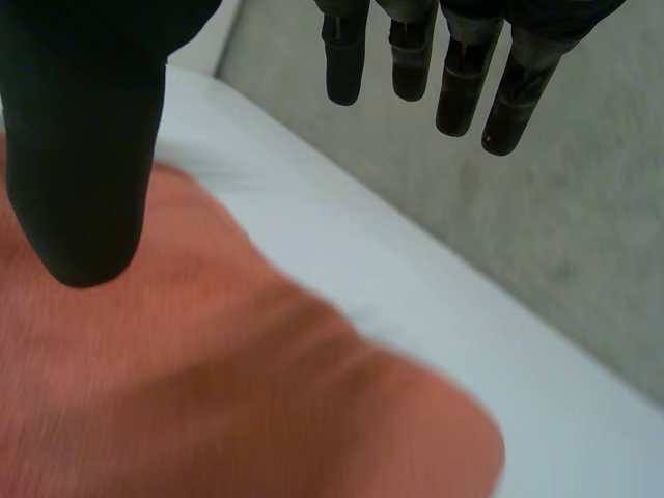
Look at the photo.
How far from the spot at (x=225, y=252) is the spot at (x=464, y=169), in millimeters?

~429 millimeters

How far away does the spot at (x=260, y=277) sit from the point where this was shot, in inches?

That's 12.4 inches.

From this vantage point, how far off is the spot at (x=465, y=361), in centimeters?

Looks like 36.2 centimeters.

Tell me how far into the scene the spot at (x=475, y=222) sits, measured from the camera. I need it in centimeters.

Depth: 61.5 centimeters.

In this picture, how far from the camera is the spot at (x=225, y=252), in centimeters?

32.2 centimeters or so.

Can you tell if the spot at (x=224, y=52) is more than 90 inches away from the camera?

No

